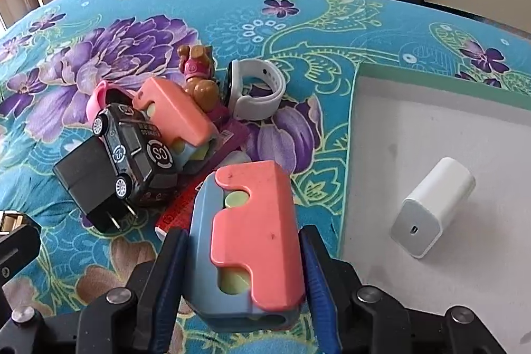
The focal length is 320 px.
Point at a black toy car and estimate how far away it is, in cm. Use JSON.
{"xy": [142, 161], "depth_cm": 16.9}
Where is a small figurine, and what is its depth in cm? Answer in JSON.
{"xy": [195, 59], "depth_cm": 22.8}
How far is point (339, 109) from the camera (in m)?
0.247
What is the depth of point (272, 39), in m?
0.309
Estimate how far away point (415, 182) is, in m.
0.193
